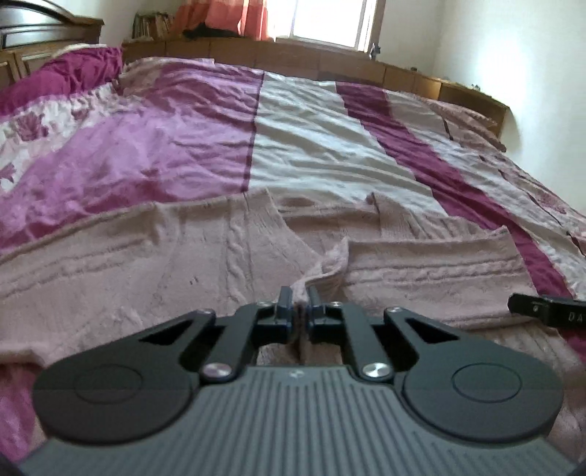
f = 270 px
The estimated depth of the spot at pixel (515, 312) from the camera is 182 mm.
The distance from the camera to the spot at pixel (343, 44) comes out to 2364 mm.
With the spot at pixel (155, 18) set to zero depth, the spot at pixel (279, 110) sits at -968 mm.
